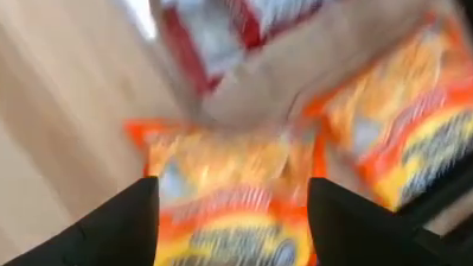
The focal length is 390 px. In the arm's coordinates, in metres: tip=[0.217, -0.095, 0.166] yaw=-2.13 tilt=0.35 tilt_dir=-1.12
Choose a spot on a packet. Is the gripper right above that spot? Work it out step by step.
Packet: pixel (234, 175)
Spot straight below the gripper: (179, 146)
Gap right in the picture ≈ 0.032 m
Gap up in the picture ≈ -0.017 m
Picture right, in the arm's axes = (cos(yaw), sin(yaw)) = (cos(-2.13), sin(-2.13)) = (-0.531, -0.848)
Picture up, in the arm's axes = (-sin(yaw), cos(yaw)) = (0.848, -0.531)
Move = gap right * picture right + gap up * picture up = 0.032 * (-0.531, -0.848) + (-0.017) * (0.848, -0.531) = (-0.031, -0.018) m
Goal = tip + move = (0.217, -0.095) + (-0.031, -0.018) = (0.186, -0.113) m
Length of the move = sqrt((-0.031)^2 + (-0.018)^2) = 0.036 m
Lined up (within 0.02 m)? 0.036 >= 0.02, so no
